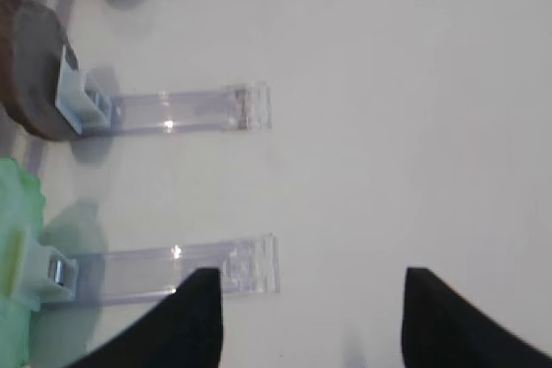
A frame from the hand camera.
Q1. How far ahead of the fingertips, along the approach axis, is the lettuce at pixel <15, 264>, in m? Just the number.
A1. 0.132

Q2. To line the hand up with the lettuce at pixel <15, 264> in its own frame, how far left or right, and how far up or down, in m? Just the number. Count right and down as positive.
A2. [-0.165, 0.063]

